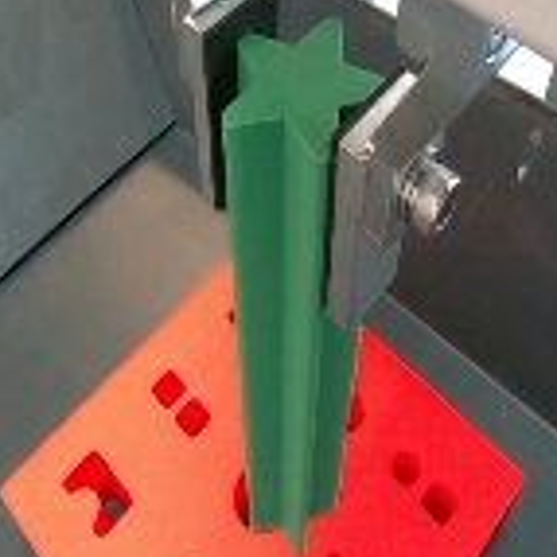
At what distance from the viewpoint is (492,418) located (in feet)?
1.434

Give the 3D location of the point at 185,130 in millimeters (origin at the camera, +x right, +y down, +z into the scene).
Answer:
(-92, -108, 605)

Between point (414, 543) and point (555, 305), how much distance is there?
149 mm

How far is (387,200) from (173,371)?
30.9 centimetres

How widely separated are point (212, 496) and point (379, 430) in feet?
0.356

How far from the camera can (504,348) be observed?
1.424ft

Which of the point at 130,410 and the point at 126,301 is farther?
the point at 126,301

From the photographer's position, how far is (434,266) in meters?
0.449

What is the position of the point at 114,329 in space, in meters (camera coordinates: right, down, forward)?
(-0.131, 0.031, 0.483)

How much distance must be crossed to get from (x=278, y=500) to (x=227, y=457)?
0.557ft

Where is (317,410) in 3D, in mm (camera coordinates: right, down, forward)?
(11, 29, 175)

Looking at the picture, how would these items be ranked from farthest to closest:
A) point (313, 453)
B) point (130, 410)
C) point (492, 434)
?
point (492, 434)
point (130, 410)
point (313, 453)

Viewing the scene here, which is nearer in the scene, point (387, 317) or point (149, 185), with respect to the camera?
point (387, 317)

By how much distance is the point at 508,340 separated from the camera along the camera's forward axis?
429 mm

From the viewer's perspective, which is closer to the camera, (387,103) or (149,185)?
(387,103)

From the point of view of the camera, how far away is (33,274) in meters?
0.514

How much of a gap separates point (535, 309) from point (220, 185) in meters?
0.313

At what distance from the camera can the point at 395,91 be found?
0.396 feet

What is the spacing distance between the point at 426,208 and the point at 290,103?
37 millimetres

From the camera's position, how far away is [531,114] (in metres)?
0.350

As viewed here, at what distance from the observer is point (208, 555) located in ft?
1.107

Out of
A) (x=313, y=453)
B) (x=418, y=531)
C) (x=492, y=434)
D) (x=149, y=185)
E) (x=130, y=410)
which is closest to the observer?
(x=313, y=453)

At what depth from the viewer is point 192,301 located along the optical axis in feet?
1.419
